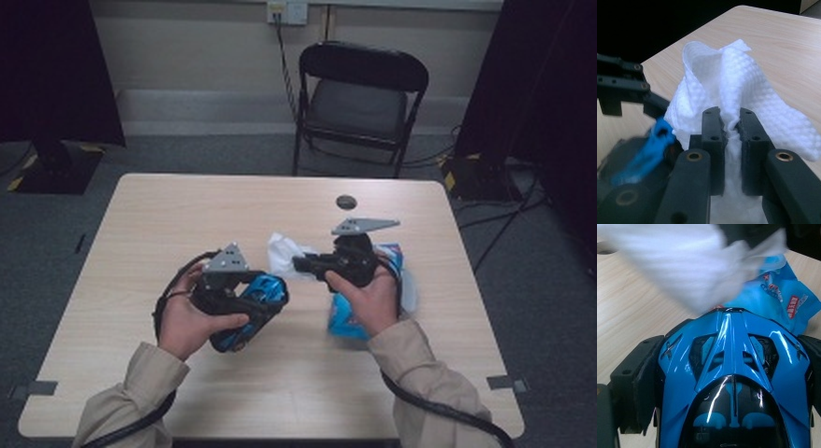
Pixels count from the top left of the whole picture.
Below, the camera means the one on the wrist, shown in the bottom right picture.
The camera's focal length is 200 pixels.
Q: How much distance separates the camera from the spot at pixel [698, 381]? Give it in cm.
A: 7.3 centimetres
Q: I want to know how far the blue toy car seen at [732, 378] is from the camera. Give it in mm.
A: 71 millimetres
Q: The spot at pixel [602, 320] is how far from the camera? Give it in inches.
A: 10.1 inches
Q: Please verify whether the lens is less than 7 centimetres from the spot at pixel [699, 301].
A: no
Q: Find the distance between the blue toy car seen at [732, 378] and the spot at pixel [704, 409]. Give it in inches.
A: 0.6 inches
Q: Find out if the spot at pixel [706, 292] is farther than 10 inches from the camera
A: no
